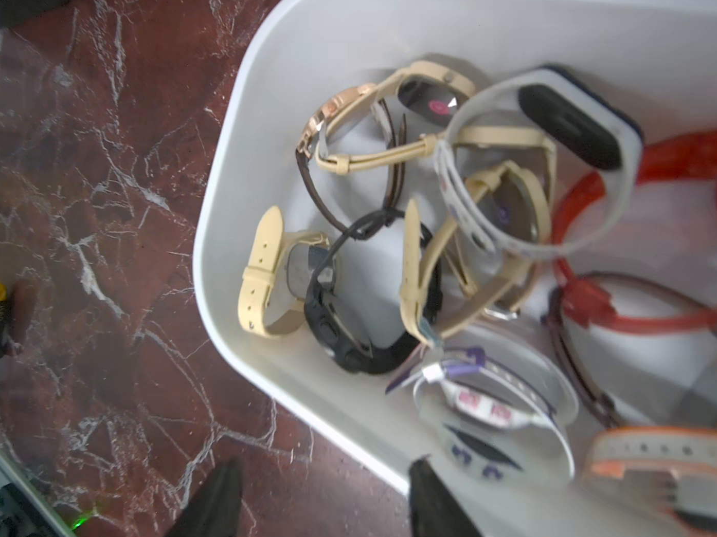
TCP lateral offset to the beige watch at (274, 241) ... left by 2 cm
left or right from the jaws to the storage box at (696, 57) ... right
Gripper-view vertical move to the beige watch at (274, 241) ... up
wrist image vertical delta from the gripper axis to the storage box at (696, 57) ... up by 10 cm
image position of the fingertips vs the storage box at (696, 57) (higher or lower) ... lower
